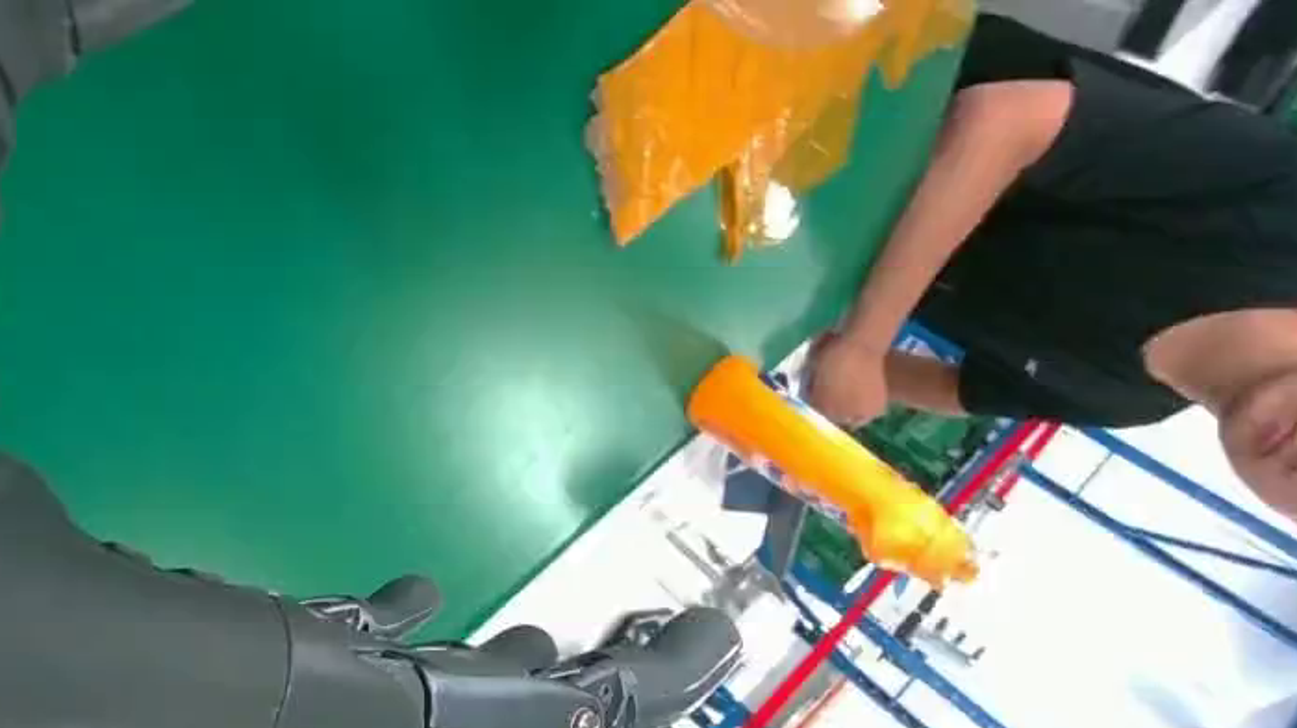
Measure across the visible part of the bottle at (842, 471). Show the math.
Real size ≈ 5.4 cm
Endpoints: (821, 501), (863, 445)
Apparent size = √((863 - 821)² + (501 - 445)²) = 70 px
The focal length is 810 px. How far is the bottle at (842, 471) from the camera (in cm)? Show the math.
Depth = focal length × real size / apparent size = 810 × 5.4 / 70 = 62.5 cm
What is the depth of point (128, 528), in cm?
38.0
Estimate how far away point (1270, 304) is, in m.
0.70
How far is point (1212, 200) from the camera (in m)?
0.71
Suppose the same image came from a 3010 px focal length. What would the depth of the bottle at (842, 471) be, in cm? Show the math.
Depth = focal length × real size / apparent size = 3010 × 5.4 / 70 = 232.2 cm
